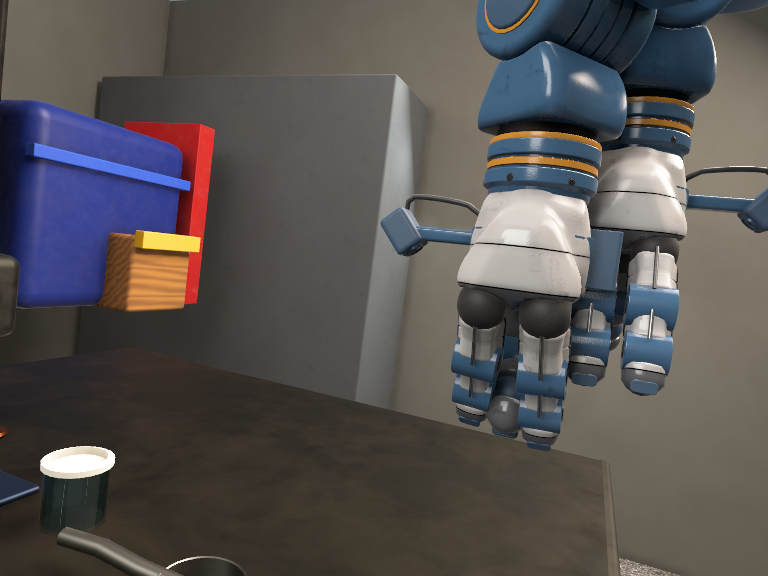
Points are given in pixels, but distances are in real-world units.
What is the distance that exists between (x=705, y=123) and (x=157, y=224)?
2.223 m

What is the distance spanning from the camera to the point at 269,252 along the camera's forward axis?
236.6 centimetres

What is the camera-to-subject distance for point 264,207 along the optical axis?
237.3cm

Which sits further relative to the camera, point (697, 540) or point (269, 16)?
point (269, 16)

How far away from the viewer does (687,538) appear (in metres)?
2.167

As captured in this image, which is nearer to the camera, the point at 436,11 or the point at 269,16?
the point at 436,11

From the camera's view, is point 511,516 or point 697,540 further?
point 697,540

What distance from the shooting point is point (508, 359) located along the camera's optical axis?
304 millimetres

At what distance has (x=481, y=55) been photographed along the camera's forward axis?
245.6 centimetres

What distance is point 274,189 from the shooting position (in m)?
2.353

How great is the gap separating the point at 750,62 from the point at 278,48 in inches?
86.87

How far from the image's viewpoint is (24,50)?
241.0 centimetres

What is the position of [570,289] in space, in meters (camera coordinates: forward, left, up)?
(0.242, -0.086, -0.001)

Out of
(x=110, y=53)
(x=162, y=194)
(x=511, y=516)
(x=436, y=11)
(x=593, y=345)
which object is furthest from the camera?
(x=110, y=53)

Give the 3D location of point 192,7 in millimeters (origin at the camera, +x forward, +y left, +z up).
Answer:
(3070, 1119, 1639)

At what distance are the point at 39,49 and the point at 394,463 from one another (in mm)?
2721

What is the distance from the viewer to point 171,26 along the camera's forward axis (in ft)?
10.266

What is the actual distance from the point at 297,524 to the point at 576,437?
201.4cm

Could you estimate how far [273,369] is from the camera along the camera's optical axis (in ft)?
7.761

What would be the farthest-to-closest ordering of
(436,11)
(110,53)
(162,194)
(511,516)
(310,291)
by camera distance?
(110,53) > (436,11) > (310,291) > (162,194) > (511,516)

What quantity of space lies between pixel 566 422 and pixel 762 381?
0.764 m

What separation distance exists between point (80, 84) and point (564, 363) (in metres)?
3.117

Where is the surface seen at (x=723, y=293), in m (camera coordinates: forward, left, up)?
(2.111, -1.364, -0.022)
